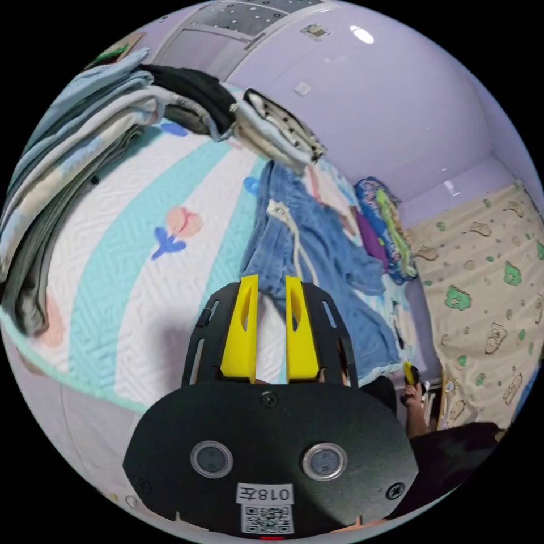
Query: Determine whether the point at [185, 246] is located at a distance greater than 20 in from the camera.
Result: No.
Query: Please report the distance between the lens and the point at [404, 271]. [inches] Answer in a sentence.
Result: The point at [404, 271] sits 52 in from the camera.
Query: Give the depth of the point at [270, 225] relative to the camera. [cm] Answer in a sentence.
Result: The point at [270, 225] has a depth from the camera of 36 cm.
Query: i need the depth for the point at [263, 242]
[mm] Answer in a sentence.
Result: In this image, the depth of the point at [263, 242] is roughly 324 mm.
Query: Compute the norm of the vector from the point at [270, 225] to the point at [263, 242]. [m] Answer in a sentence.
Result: The point at [270, 225] and the point at [263, 242] sit about 0.06 m from each other.
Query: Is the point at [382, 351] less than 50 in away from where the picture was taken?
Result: Yes.
